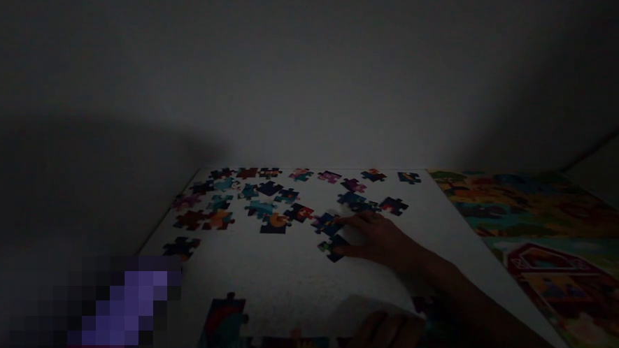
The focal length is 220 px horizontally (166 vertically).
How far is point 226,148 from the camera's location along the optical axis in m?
0.547

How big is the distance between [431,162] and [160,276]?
0.626 metres

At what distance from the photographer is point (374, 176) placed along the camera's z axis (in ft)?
1.759

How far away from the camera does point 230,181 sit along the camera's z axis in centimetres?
50.8

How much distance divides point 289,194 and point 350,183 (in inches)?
5.72

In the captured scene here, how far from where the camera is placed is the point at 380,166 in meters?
0.565

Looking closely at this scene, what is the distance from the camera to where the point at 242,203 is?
44.8 centimetres

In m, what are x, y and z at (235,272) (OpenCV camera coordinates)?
(-0.112, 0.196, 0.329)

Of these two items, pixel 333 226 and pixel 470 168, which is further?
pixel 470 168

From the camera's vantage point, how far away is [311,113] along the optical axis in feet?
1.791

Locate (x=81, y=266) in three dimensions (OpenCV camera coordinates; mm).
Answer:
(-345, 187, 323)

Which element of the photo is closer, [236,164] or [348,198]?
[348,198]

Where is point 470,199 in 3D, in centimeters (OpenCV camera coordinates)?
(34.1, 7.0, 47.8)

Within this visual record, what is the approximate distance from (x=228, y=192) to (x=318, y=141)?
27.2cm

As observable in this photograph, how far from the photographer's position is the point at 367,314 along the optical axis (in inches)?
11.19

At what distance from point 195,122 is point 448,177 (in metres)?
0.645

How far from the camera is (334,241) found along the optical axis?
37.7 cm

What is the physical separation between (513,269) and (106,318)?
0.556 metres

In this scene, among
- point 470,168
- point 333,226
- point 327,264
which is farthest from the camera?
point 470,168

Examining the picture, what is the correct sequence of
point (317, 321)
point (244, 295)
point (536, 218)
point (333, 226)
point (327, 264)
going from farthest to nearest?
point (536, 218)
point (333, 226)
point (327, 264)
point (244, 295)
point (317, 321)

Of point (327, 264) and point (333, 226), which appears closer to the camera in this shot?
point (327, 264)

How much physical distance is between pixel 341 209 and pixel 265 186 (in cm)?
18.2

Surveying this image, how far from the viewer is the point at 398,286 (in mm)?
323
